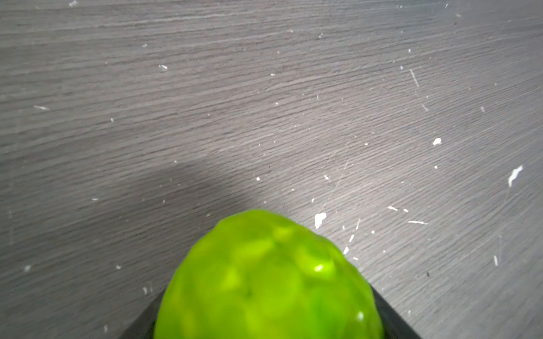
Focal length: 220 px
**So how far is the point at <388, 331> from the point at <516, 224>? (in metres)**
about 0.257 metres

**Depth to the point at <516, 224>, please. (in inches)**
about 8.9 inches

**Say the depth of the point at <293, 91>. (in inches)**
about 6.1 inches

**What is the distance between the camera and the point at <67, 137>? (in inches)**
about 4.1 inches

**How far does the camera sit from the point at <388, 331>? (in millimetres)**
about 69 millimetres

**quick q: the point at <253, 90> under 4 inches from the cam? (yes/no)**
no

